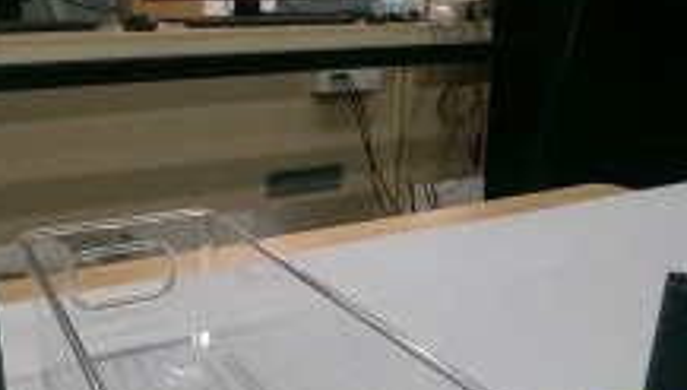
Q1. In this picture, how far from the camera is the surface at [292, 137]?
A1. Maybe 168.7 centimeters.

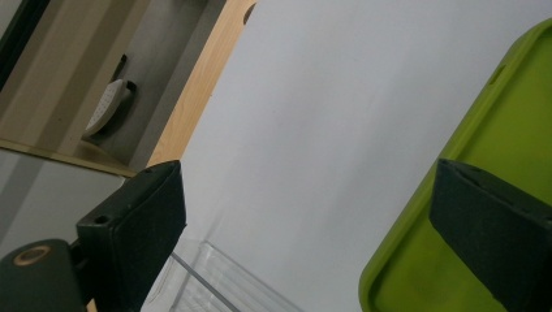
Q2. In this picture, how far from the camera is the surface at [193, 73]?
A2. Maybe 46.4 centimeters.

